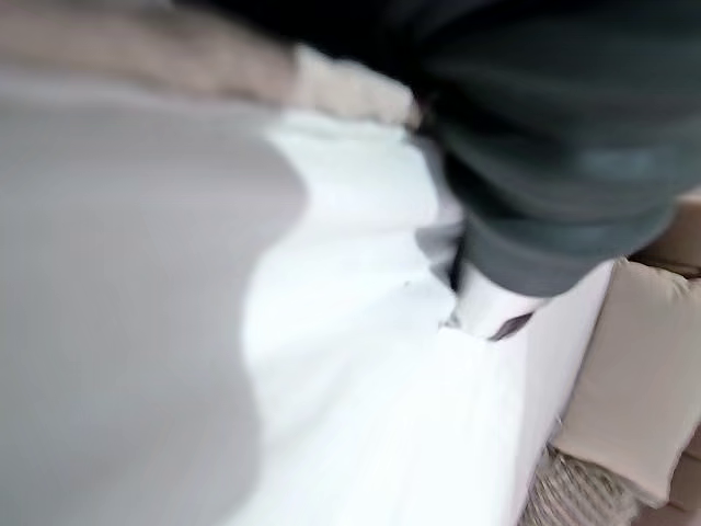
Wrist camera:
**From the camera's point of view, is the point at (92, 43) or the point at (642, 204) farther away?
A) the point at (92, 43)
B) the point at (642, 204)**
B) the point at (642, 204)

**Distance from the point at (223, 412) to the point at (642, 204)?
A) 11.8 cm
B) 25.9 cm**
A) 11.8 cm

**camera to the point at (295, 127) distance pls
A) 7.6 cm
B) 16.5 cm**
A) 7.6 cm

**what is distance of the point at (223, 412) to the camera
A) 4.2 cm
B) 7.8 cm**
B) 7.8 cm

